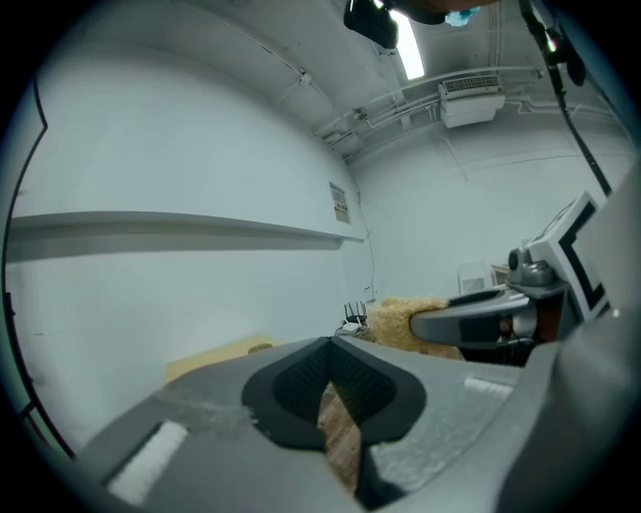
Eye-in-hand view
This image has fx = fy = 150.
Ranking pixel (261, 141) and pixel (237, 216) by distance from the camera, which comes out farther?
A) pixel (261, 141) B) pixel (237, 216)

A

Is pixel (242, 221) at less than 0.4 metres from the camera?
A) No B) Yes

A

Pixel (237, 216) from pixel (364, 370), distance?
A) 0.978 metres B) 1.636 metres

A

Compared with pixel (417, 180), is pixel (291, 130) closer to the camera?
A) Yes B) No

A

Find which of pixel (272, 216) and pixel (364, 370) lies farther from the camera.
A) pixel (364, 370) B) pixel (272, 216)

B

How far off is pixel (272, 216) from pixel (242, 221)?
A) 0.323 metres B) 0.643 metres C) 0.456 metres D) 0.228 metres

D

